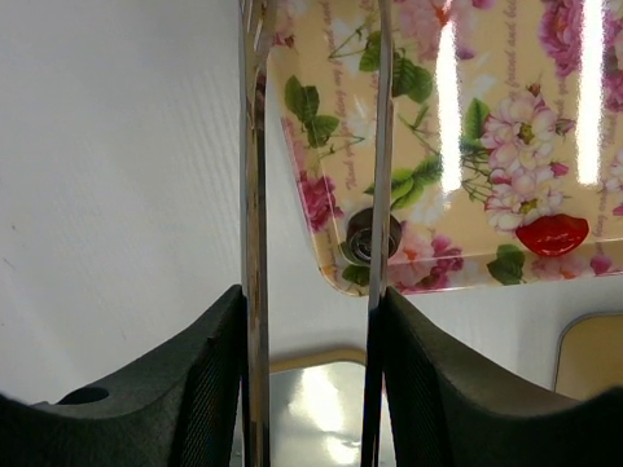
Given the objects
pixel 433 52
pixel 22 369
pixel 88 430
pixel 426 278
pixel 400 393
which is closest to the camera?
pixel 88 430

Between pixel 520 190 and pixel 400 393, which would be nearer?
pixel 400 393

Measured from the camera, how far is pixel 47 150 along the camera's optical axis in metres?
0.268

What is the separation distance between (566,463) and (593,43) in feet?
0.697

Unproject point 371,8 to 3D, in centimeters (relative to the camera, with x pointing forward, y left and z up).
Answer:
(21.0, -2.5, 9.3)

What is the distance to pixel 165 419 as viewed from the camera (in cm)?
6.1

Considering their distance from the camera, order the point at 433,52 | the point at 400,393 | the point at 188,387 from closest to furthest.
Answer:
the point at 188,387
the point at 400,393
the point at 433,52

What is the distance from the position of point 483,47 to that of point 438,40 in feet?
0.063

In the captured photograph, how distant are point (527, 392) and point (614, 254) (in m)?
0.212

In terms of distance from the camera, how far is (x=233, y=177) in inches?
10.31

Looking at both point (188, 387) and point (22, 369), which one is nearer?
point (188, 387)

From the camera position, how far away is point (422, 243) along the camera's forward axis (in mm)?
265

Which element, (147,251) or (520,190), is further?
(147,251)

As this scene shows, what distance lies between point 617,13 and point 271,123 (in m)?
0.152

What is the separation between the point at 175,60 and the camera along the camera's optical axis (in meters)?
0.235

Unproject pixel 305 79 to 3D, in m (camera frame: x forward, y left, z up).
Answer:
(0.230, 0.003, 0.069)

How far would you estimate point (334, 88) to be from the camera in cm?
23.0

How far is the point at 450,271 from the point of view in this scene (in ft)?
0.868

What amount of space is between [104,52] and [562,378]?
0.299 meters

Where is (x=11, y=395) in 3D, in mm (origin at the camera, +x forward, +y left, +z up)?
(380, 224, -121)

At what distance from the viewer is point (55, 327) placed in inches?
13.26

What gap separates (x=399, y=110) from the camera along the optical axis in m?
0.230

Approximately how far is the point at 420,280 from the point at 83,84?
0.194 meters
